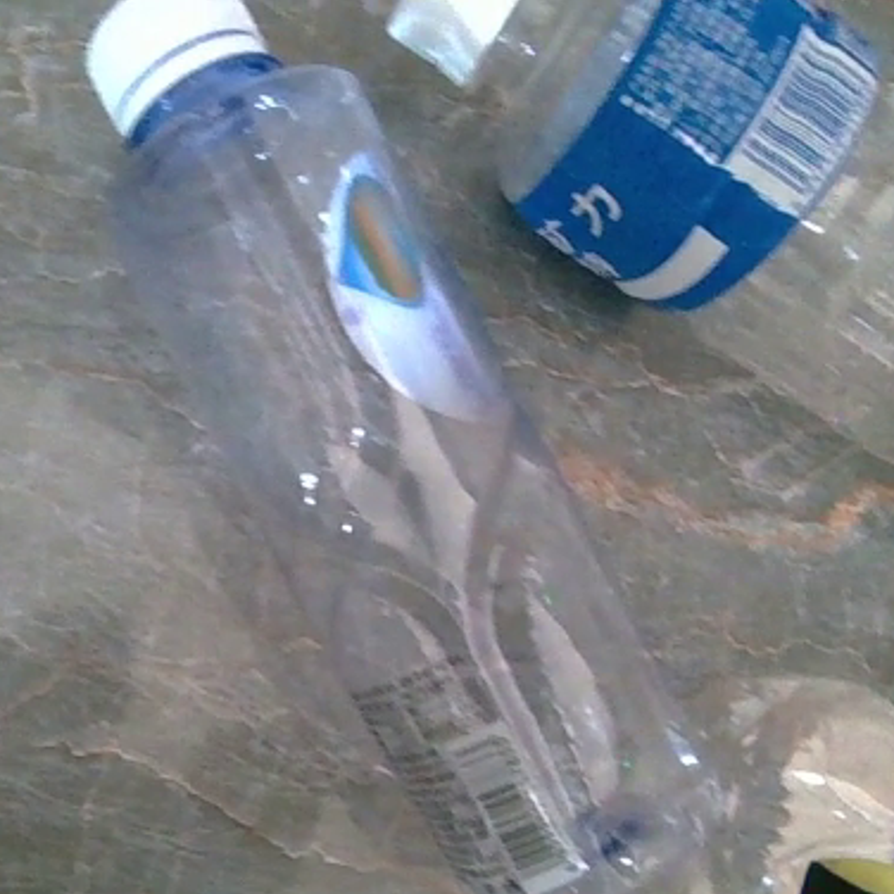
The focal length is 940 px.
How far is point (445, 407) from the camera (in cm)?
15.8
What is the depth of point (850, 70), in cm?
17.4
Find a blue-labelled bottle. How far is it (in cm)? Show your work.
Pixel: (412, 502)
Opposite edges: (254, 512), (503, 383)
Size in pixels = sqrt((503 - 254)**2 + (512 - 383)**2) = 280 px
True size ~ 5.0 cm
Distance from the camera = focal length * true size / size in pixels = 940 * 5.0 / 280 = 16.8 cm
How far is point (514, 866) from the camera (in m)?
0.158
